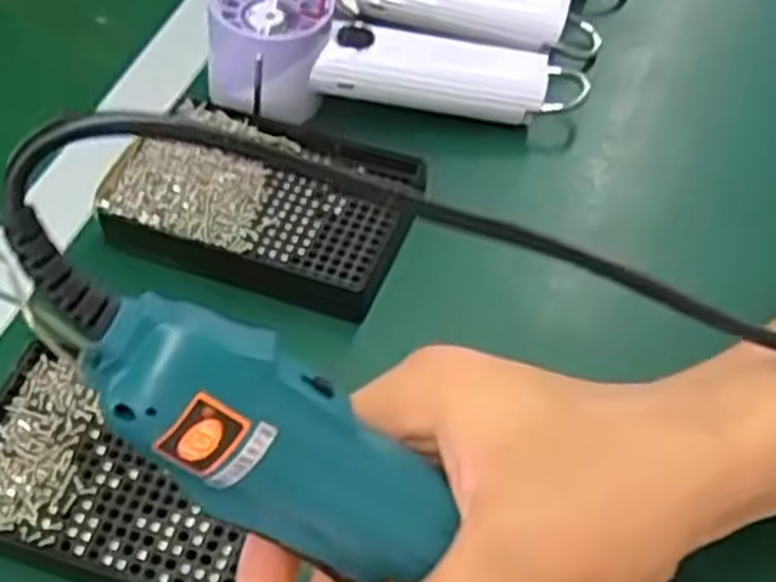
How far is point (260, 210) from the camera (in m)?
0.42
